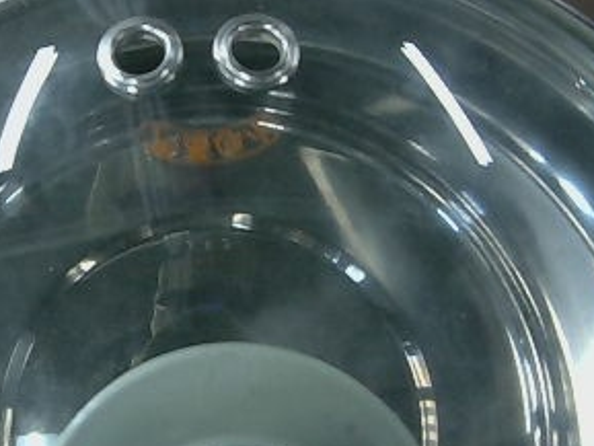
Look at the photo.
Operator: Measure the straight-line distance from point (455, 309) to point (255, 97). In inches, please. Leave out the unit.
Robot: 3.2
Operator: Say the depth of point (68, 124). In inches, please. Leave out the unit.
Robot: 8.4
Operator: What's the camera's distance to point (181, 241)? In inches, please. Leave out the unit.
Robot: 9.9
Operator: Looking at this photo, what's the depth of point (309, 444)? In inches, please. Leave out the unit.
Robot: 6.1
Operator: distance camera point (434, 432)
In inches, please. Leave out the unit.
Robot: 10.8
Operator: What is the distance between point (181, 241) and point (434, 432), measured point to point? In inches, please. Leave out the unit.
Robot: 3.5
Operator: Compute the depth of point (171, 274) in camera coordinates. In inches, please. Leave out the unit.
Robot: 10.1
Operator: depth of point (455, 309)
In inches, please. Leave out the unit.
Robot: 10.1
